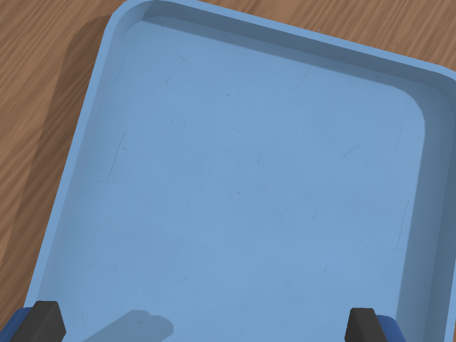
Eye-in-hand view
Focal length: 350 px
Measured from the fingertips, the tray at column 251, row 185 is 7.4 centimetres away.
Distance from the fingertips to the surface at column 340, row 12: 17.0 centimetres.
Looking down the gripper's axis, the fingertips are behind the surface at column 289, row 112 by 9.2 centimetres.
Relative to where the jaws point in the wrist view, the surface at column 289, row 112 is 4.4 centimetres up.
To line up with the surface at column 39, row 50, the gripper must shift left.
Relative to the end effector, the surface at column 289, row 112 falls on the right.
